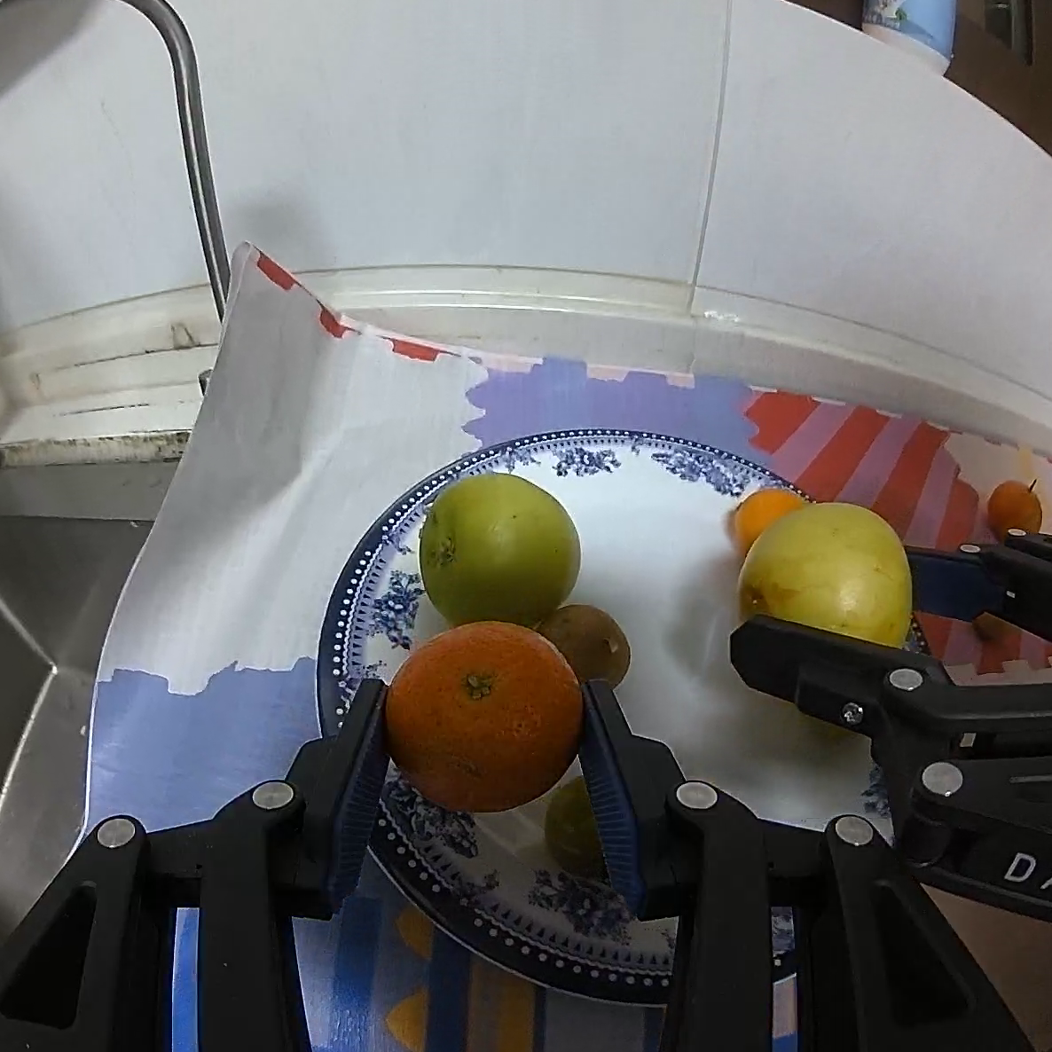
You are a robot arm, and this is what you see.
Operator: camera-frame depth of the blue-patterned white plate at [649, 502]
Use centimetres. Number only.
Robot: 21.8
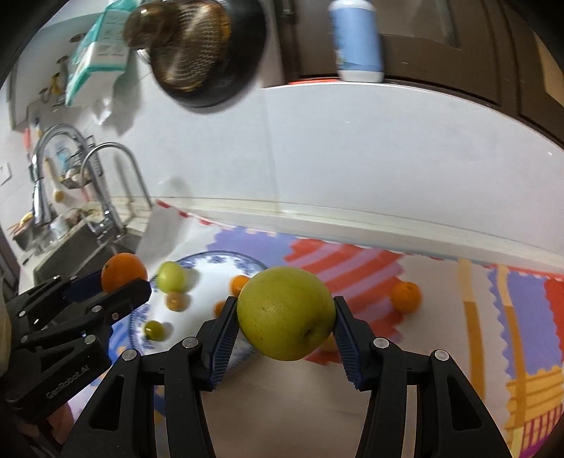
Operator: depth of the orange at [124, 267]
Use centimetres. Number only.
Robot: 12.5
